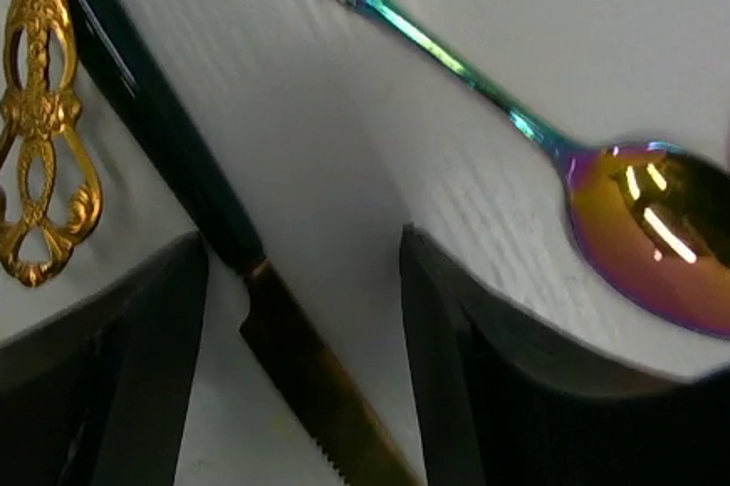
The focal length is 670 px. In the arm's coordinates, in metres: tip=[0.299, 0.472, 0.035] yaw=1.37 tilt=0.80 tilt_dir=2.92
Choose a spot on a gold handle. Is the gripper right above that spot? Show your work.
Gold handle: at (37, 87)
Going straight down, the gripper lands at: (302, 243)
Error right in the image ≈ -0.052 m
Error up in the image ≈ 0.035 m
Image right, in the arm's axes = (cos(yaw), sin(yaw)) = (cos(1.37), sin(1.37)) = (0.199, 0.980)
Image up, in the arm's axes = (-sin(yaw), cos(yaw)) = (-0.980, 0.199)
Move = error right * image right + error up * image up = -0.052 * (0.199, 0.980) + 0.035 * (-0.980, 0.199) = (-0.045, -0.044) m
New position = tip + move = (0.299, 0.472) + (-0.045, -0.044) = (0.254, 0.428) m
Length of the move = sqrt((-0.045)^2 + (-0.044)^2) = 0.063 m
Lined up (within 0.02 m)? 0.063 >= 0.02, so no
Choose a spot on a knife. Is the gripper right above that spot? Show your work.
Knife: at (188, 171)
Going straight down, the gripper lands at: (302, 243)
Error right in the image ≈ -0.024 m
Error up in the image ≈ 0.017 m
Image right, in the arm's axes = (cos(yaw), sin(yaw)) = (cos(1.37), sin(1.37)) = (0.199, 0.980)
Image up, in the arm's axes = (-sin(yaw), cos(yaw)) = (-0.980, 0.199)
Move = error right * image right + error up * image up = -0.024 * (0.199, 0.980) + 0.017 * (-0.980, 0.199) = (-0.021, -0.020) m
New position = tip + move = (0.299, 0.472) + (-0.021, -0.020) = (0.278, 0.452) m
Length of the move = sqrt((-0.021)^2 + (-0.020)^2) = 0.029 m
Lined up (within 0.02 m)? 0.029 >= 0.02, so no
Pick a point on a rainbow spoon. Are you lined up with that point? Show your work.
Rainbow spoon: at (549, 146)
Going straight down, the gripper lands at: (302, 243)
Error right in the image ≈ 0.055 m
Error up in the image ≈ 0.020 m
Image right, in the arm's axes = (cos(yaw), sin(yaw)) = (cos(1.37), sin(1.37)) = (0.199, 0.980)
Image up, in the arm's axes = (-sin(yaw), cos(yaw)) = (-0.980, 0.199)
Move = error right * image right + error up * image up = 0.055 * (0.199, 0.980) + 0.020 * (-0.980, 0.199) = (-0.009, 0.058) m
New position = tip + move = (0.299, 0.472) + (-0.009, 0.058) = (0.290, 0.530) m
Length of the move = sqrt((-0.009)^2 + 0.058^2) = 0.059 m
Lined up (within 0.02 m)? 0.059 >= 0.02, so no
